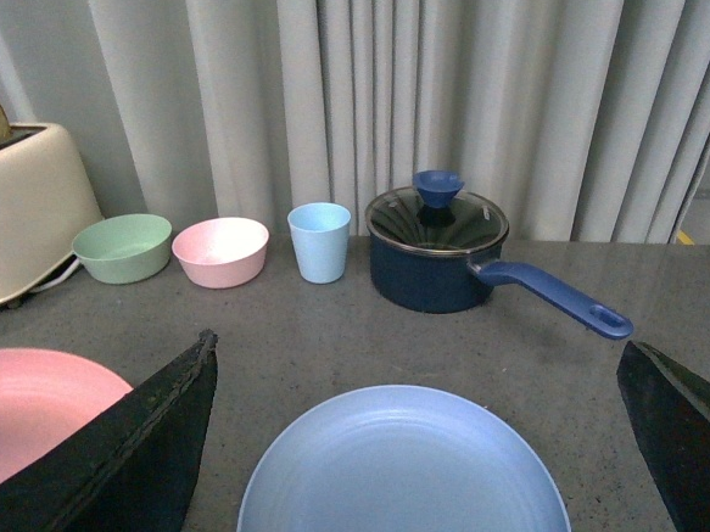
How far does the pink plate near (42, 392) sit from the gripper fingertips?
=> roughly 42.7 centimetres
